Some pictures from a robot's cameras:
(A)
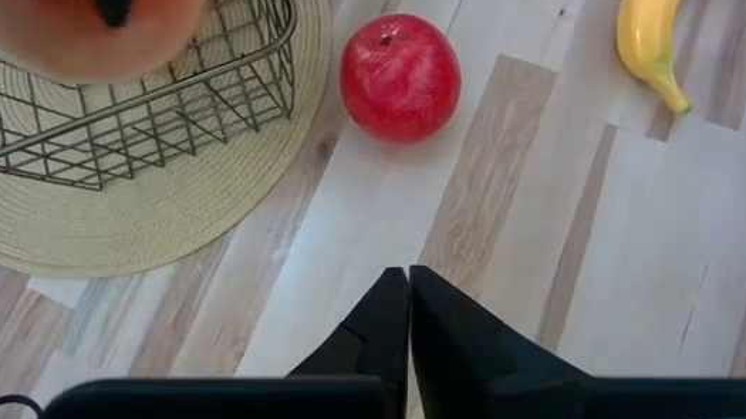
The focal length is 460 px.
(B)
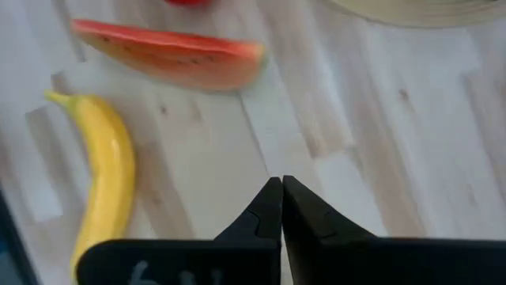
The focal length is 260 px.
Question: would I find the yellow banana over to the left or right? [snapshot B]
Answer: left

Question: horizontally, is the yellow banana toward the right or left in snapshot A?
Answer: right

